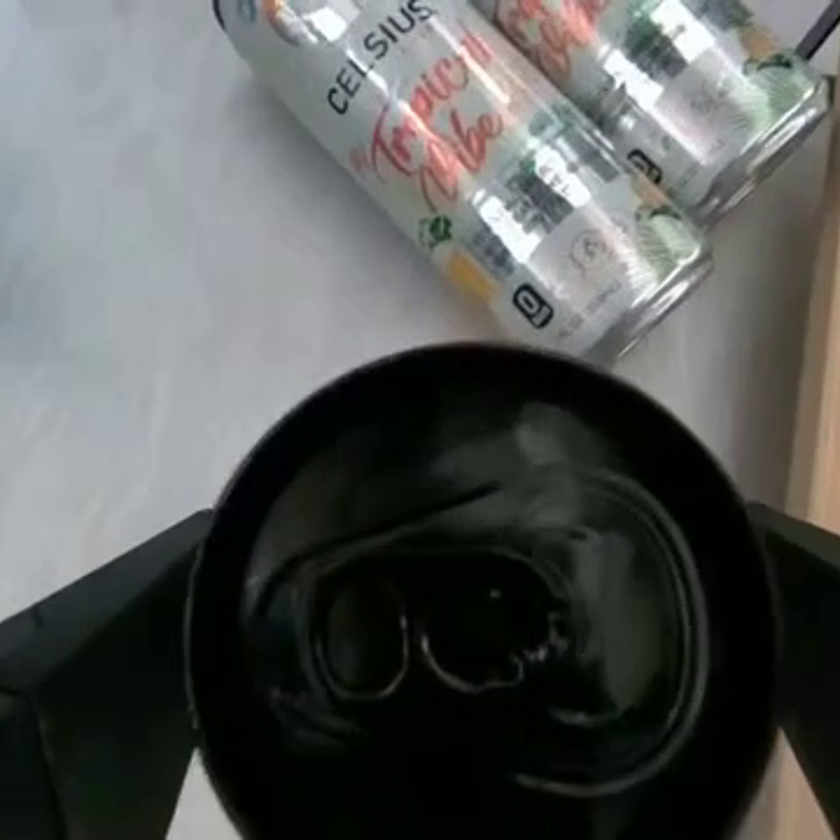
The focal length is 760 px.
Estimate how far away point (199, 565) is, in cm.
7.7
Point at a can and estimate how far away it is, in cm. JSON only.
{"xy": [495, 176], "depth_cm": 18.7}
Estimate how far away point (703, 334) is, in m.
0.237
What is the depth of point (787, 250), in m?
0.242
